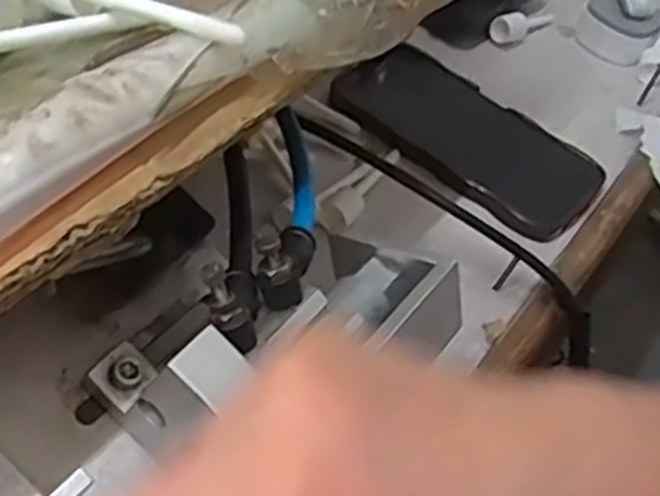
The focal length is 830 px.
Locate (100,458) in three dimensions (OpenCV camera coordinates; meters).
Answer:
(-0.084, 0.076, 0.298)

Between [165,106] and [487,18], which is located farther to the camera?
[487,18]

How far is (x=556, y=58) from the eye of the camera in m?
0.613

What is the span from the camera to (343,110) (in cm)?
52.3

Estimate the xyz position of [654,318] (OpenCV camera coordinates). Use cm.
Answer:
(63.7, 13.9, 162.6)

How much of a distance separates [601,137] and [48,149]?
405mm

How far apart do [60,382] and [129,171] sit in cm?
9.6

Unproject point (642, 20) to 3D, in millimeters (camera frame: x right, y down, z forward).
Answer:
(224, -162, 609)

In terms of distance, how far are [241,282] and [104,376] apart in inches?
2.42

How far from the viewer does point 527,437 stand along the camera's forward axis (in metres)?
0.194

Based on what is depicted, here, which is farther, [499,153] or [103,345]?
[499,153]

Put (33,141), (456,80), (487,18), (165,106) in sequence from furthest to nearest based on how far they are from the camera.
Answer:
(487,18)
(456,80)
(165,106)
(33,141)

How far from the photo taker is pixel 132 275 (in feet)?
1.024

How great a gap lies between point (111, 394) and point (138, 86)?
0.367 feet

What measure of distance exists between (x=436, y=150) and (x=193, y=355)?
282 mm

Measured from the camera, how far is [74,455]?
0.964 feet

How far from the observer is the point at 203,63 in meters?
0.269

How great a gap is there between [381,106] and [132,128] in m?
0.286

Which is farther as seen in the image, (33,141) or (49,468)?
(49,468)

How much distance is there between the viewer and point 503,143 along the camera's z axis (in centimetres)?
51.5

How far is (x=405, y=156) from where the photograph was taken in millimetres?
506

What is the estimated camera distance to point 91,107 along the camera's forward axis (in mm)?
243

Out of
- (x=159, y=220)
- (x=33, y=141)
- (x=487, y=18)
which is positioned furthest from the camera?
(x=487, y=18)
